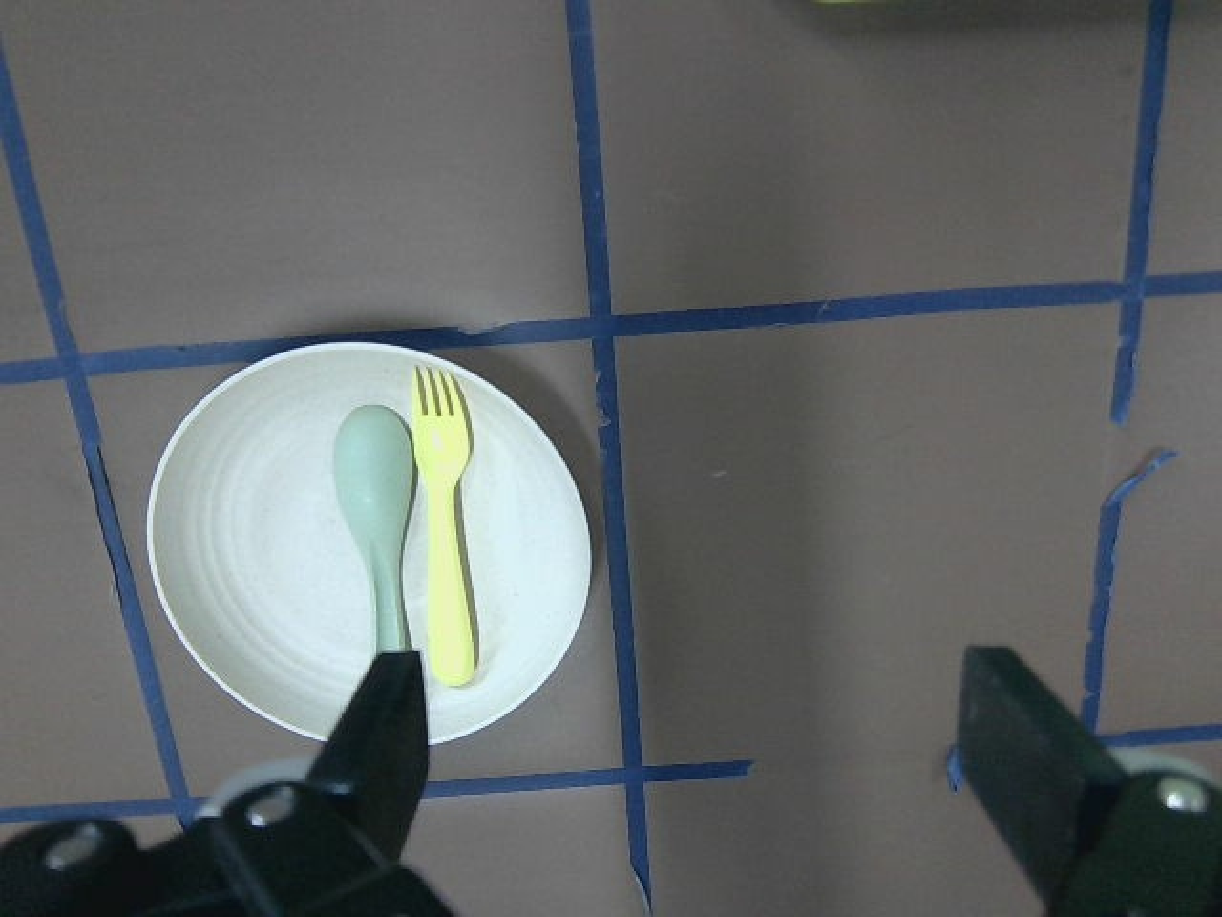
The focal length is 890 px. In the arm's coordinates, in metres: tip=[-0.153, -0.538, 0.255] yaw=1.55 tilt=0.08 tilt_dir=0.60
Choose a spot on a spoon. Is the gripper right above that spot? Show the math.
Spoon: pixel (375, 469)
Going straight down, the gripper lands at: (638, 388)
Error right in the picture ≈ -0.120 m
Error up in the picture ≈ -0.032 m
Picture right, in the arm's axes = (cos(yaw), sin(yaw)) = (cos(1.55), sin(1.55)) = (0.021, 1.000)
Picture up, in the arm's axes = (-sin(yaw), cos(yaw)) = (-1.000, 0.021)
Move = error right × picture right + error up × picture up = -0.120 × (0.021, 1.000) + (-0.032) × (-1.000, 0.021) = (0.029, -0.121) m
Target = tip + move = (-0.153, -0.538) + (0.029, -0.121) = (-0.124, -0.659) m
Length of the move = √(0.029² + (-0.121)²) = 0.124 m
Lined up (within 0.02 m)? 0.124 ≥ 0.02, so no
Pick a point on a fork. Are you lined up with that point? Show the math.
Fork: pixel (440, 411)
Going straight down, the gripper lands at: (638, 388)
Error right in the picture ≈ -0.090 m
Error up in the picture ≈ -0.007 m
Picture right, in the arm's axes = (cos(yaw), sin(yaw)) = (cos(1.55), sin(1.55)) = (0.021, 1.000)
Picture up, in the arm's axes = (-sin(yaw), cos(yaw)) = (-1.000, 0.021)
Move = error right × picture right + error up × picture up = -0.090 × (0.021, 1.000) + (-0.007) × (-1.000, 0.021) = (0.005, -0.090) m
Target = tip + move = (-0.153, -0.538) + (0.005, -0.090) = (-0.148, -0.628) m
Length of the move = √(0.005² + (-0.090)²) = 0.090 m
Lined up (within 0.02 m)? 0.090 ≥ 0.02, so no
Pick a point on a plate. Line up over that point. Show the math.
Plate: pixel (260, 581)
Going straight down, the gripper lands at: (638, 388)
Error right in the picture ≈ -0.185 m
Error up in the picture ≈ -0.092 m
Picture right, in the arm's axes = (cos(yaw), sin(yaw)) = (cos(1.55), sin(1.55)) = (0.021, 1.000)
Picture up, in the arm's axes = (-sin(yaw), cos(yaw)) = (-1.000, 0.021)
Move = error right × picture right + error up × picture up = -0.185 × (0.021, 1.000) + (-0.092) × (-1.000, 0.021) = (0.088, -0.187) m
Target = tip + move = (-0.153, -0.538) + (0.088, -0.187) = (-0.065, -0.725) m
Length of the move = √(0.088² + (-0.187)²) = 0.207 m
Lined up before moving (within 0.02 m)? 0.207 ≥ 0.02, so no
